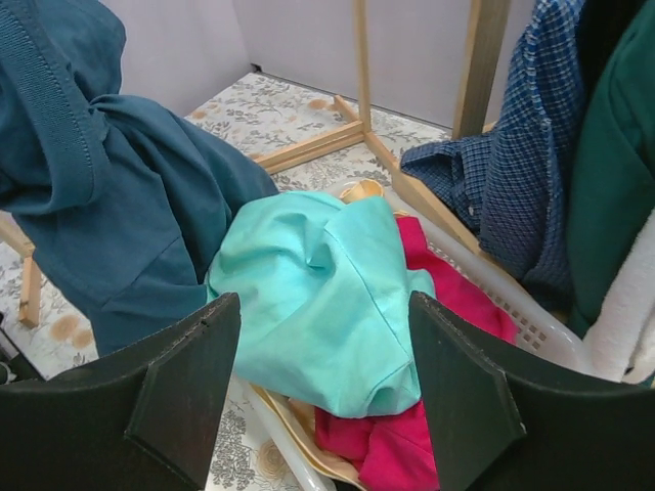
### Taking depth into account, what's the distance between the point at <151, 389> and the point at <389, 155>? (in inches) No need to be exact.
25 inches

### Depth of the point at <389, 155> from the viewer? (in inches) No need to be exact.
27 inches

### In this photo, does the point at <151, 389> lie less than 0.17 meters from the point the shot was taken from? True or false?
True

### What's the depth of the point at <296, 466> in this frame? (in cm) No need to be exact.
32 centimeters

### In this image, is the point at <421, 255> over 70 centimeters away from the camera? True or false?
False

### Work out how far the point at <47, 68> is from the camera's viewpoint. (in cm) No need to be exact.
19 centimeters

